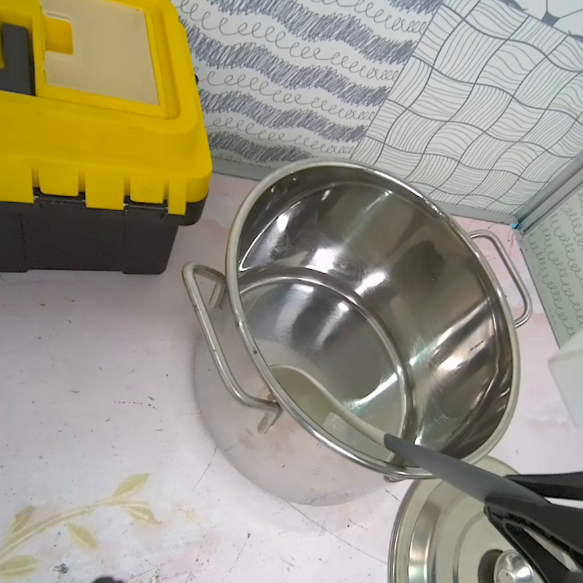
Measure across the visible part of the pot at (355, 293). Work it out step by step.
True size ≈ 25.0 cm
Opposite edges: (305, 162), (402, 479)
Apparent size = √((402 - 305)² + (479 - 162)²) = 332 px
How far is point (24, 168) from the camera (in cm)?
28.7
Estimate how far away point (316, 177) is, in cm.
39.5
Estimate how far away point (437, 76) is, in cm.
55.0
